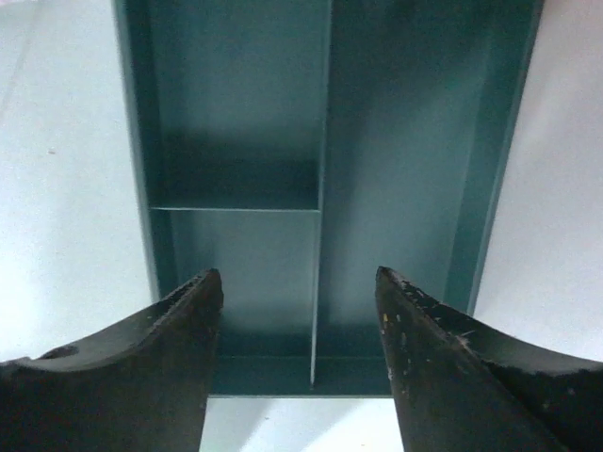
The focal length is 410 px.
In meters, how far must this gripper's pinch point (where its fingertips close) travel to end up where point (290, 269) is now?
0.068

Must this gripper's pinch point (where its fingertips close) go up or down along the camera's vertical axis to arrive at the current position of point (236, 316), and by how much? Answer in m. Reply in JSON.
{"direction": "down", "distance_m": 0.033}

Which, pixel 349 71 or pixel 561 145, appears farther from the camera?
pixel 561 145

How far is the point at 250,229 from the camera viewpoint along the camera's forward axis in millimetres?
207

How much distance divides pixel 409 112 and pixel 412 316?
0.368ft

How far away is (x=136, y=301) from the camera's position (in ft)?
0.734

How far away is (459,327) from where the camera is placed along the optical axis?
88 millimetres

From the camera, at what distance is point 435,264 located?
0.214 meters

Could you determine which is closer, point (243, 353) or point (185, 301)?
point (185, 301)

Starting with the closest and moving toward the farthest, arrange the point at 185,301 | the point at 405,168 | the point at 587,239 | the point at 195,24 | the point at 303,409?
the point at 185,301 < the point at 195,24 < the point at 405,168 < the point at 587,239 < the point at 303,409

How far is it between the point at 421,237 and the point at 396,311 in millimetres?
101

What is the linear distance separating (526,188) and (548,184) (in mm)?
11

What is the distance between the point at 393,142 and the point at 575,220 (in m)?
0.110

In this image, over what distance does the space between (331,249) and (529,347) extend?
0.135 meters

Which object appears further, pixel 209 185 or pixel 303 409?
pixel 303 409

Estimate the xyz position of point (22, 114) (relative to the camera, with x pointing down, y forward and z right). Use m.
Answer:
(-0.051, 0.183, -0.128)

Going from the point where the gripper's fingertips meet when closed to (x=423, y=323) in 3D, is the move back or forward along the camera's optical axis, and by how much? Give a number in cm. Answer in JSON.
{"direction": "back", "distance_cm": 5.9}

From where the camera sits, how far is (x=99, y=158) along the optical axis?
0.192 m

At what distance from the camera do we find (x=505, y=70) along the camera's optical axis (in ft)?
0.559

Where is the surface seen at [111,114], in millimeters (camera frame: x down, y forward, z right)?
(-51, 184, -87)

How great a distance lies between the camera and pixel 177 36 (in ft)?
0.548

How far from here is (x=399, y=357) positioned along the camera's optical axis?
11.1cm

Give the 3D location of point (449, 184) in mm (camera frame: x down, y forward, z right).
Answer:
(-20, 195, 71)

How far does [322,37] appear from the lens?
0.556 ft

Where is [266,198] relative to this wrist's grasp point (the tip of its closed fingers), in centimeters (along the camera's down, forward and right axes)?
(-3.1, 3.9, -1.5)

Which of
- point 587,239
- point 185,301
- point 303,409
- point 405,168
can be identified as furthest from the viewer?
point 303,409

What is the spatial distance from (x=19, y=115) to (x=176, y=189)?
0.256 ft
